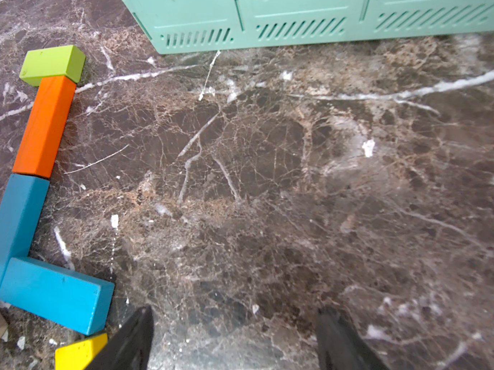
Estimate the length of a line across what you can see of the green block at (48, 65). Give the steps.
True size ≈ 6.4 cm
Edges: (22, 68), (84, 63)
Size in the image = √((84 − 22)² + (68 − 63)²) = 62 px
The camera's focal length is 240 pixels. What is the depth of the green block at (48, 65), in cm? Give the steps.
Depth = focal length × true size / size in the image = 240 × 6.4 / 62 = 24.8 cm
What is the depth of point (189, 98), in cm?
20.0
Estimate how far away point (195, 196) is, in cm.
17.8
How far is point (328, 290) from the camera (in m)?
0.142
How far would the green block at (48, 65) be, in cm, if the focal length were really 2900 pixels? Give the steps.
Depth = focal length × true size / size in the image = 2900 × 6.4 / 62 = 299.4 cm
